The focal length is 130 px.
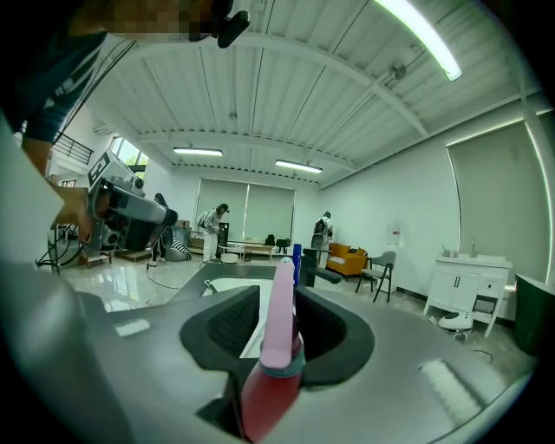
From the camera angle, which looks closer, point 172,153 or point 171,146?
point 171,146

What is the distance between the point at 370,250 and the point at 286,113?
343.1cm

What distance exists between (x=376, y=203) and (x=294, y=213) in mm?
2884

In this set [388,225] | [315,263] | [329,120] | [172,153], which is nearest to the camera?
[315,263]

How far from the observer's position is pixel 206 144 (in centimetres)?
282.3

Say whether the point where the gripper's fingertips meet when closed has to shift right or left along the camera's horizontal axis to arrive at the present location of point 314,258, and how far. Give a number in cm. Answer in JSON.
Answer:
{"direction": "right", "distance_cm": 13.3}

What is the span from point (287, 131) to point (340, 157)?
5.196ft

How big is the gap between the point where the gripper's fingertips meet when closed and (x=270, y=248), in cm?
411.9

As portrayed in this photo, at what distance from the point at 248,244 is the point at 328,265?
275.7cm

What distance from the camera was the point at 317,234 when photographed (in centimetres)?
332.6

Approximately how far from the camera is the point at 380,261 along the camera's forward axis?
1.930 metres

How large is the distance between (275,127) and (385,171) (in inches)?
103.79

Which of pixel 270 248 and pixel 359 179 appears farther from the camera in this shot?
pixel 270 248

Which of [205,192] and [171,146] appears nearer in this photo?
[171,146]

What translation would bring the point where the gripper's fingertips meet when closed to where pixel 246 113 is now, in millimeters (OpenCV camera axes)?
(-532, -1958, 1785)

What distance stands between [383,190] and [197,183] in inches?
222.19

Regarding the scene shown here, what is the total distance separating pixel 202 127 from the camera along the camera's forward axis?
86.92 inches

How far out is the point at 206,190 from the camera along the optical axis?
4.382m

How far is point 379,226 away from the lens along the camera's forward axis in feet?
8.496

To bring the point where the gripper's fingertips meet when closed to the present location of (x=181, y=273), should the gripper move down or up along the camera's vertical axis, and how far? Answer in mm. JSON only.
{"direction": "down", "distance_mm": 956}

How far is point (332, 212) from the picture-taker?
4.376 metres

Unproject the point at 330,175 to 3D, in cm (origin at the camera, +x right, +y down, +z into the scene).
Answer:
(187.2, -160.9, 427.7)

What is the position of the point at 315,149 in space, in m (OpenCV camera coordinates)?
(0.884, -1.681, 2.782)

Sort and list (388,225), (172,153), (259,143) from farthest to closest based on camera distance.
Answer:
(172,153)
(259,143)
(388,225)

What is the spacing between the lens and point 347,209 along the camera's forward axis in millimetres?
3708

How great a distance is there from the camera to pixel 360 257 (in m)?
2.709

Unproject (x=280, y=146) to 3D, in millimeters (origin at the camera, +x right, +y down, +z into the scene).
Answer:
(70, -1654, 2683)
